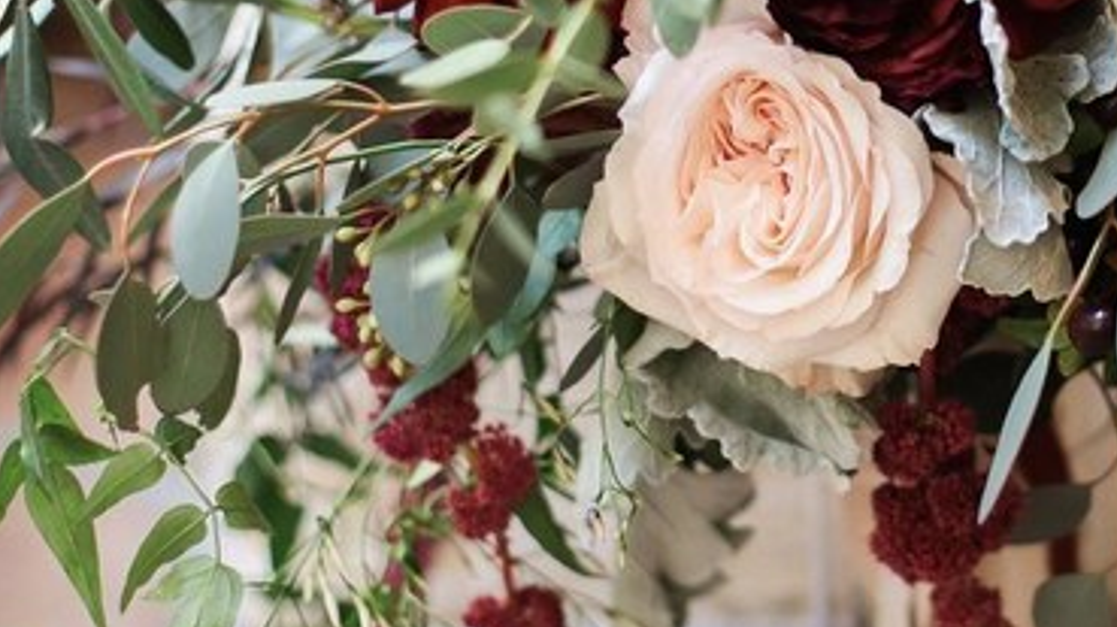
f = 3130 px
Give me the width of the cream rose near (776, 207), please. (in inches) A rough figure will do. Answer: 4 in
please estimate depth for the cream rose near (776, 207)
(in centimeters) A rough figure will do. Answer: 74 cm
